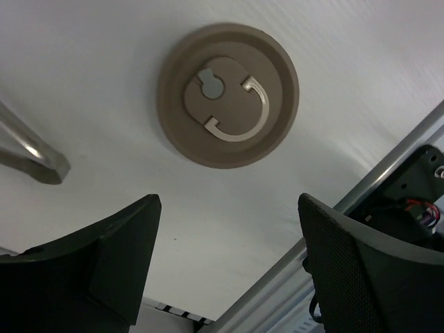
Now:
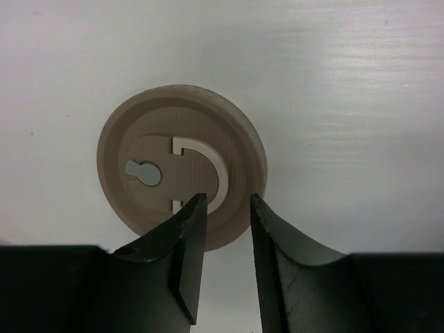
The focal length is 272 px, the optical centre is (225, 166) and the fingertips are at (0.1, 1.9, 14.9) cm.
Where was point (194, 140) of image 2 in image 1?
[262, 89]
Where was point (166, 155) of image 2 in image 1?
[237, 84]
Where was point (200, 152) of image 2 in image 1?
[260, 98]
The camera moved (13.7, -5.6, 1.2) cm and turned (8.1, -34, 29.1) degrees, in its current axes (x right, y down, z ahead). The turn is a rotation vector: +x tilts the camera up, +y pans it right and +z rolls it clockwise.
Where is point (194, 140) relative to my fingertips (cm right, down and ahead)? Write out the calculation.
Same point in image 1: (262, 89)
Lens distortion: small
Without the rotation = (262, 89) rotated by (-8.1, 34, -29.1) degrees = (403, 58)
Disparity in x = 403 - 194 = 209 px
Pixels from centre = 403 - 225 = 178 px
Depth = (focal length * move right - pixels from centre * move ahead) / disparity = (272 * 13.7 - 178 * 1.2) / 209 = (3726.4 - 213.6) / 209 = 3512.8 / 209 = 16.8 cm
Right of the camera = (x - centre x) * depth / focal length = (194 - 225) * 16.8 / 272 = -1.9 cm
Down from the camera = (y - centre y) * depth / focal length = (140 - 166) * 16.8 / 272 = -1.6 cm
From the fingertips = (right, down, depth) - fingertips = (-1.9, -1.6, 16.8) - (0.1, 1.9, 14.9) = (-2.0, -3.5, 1.9) cm
Between the fingers? no
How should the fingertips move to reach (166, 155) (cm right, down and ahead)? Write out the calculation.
Same point in image 1: (237, 84)
Lens distortion: small
Without the rotation = (237, 84) rotated by (-8.1, 34, -29.1) degrees = (371, 74)
Disparity in x = 371 - 166 = 205 px
Pixels from centre = 371 - 225 = 146 px
Depth = (focal length * move right - pixels from centre * move ahead) / disparity = (272 * 13.7 - 146 * 1.2) / 205 = (3726.4 - 175.2) / 205 = 3551.2 / 205 = 17.3 cm
Right of the camera = (x - centre x) * depth / focal length = (166 - 225) * 17.3 / 272 = -3.8 cm
Down from the camera = (y - centre y) * depth / focal length = (155 - 166) * 17.3 / 272 = -0.7 cm
From the fingertips = (right, down, depth) - fingertips = (-3.8, -0.7, 17.3) - (0.1, 1.9, 14.9) = (-3.9, -2.6, 2.4) cm
Between the fingers? no
